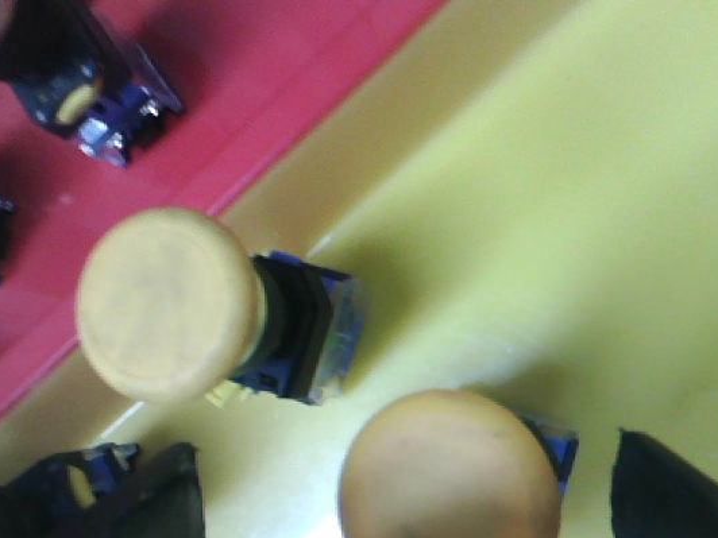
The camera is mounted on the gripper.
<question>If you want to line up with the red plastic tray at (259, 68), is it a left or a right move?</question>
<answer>left</answer>
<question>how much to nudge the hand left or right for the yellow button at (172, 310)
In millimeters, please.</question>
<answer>47 millimeters left</answer>
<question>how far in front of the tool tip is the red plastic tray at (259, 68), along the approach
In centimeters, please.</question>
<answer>13.0 centimeters</answer>
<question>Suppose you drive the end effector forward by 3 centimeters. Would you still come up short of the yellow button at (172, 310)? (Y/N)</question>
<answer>N</answer>
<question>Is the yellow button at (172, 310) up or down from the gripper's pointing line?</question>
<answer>up</answer>
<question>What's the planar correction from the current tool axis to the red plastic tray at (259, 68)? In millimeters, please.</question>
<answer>50 millimeters left and 68 millimeters up</answer>
